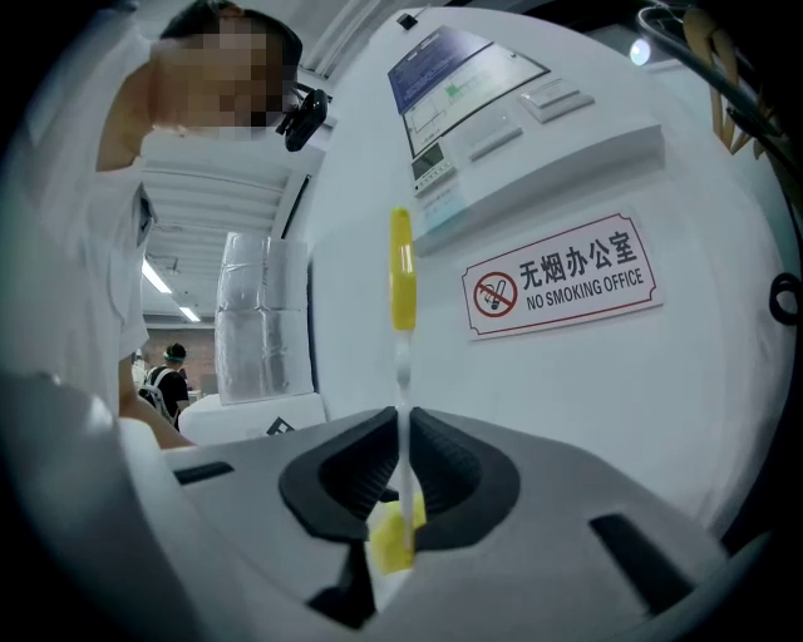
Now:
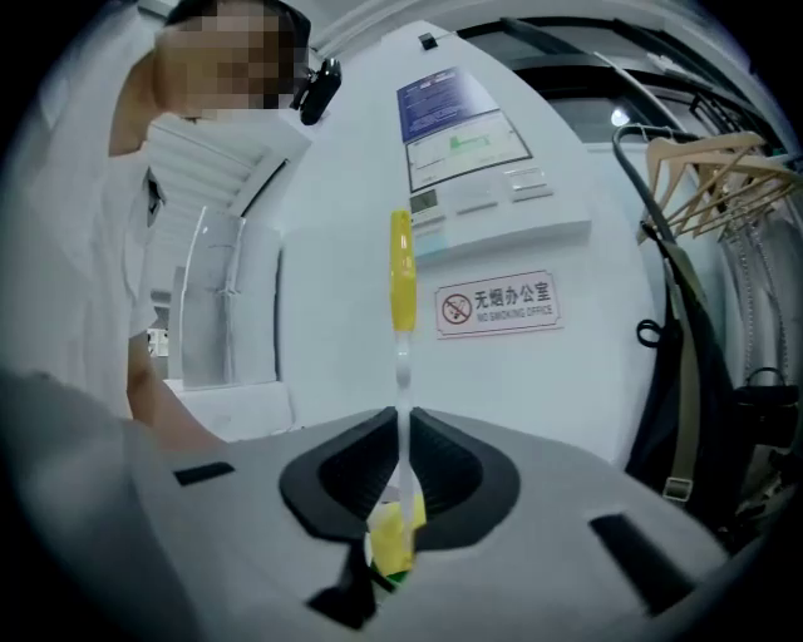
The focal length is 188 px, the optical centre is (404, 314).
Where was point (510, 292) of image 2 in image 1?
[572, 257]
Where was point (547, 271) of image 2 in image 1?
[623, 214]
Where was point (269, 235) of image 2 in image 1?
[298, 249]
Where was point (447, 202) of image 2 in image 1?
[455, 151]
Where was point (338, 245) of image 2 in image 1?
[355, 243]
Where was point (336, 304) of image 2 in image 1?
[359, 307]
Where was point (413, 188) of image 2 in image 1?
[415, 153]
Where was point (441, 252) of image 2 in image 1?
[459, 218]
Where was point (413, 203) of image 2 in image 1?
[416, 168]
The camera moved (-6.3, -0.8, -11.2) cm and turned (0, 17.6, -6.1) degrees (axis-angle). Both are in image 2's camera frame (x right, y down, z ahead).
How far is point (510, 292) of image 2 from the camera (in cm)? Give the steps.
Match in image 1: (572, 257)
Lens distortion: too large to triangulate
Depth ~ 34.8 cm
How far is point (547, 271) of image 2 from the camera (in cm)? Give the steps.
Match in image 1: (623, 214)
Lens distortion: too large to triangulate
Depth ~ 31.5 cm
